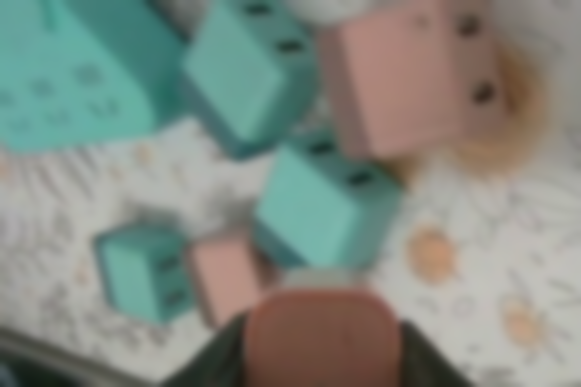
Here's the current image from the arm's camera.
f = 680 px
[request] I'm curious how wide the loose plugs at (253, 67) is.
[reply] Probably around 4.6 centimeters.
